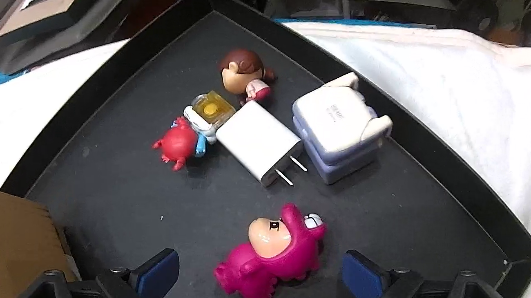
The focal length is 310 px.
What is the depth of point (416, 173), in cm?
17.2
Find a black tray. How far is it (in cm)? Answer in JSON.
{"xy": [435, 221], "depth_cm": 15.9}
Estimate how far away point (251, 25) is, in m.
0.236
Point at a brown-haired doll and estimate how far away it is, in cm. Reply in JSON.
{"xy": [245, 74], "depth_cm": 19.7}
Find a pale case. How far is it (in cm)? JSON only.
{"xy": [337, 127], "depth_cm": 15.1}
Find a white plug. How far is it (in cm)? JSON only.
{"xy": [259, 140], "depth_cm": 18.6}
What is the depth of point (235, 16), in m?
0.244
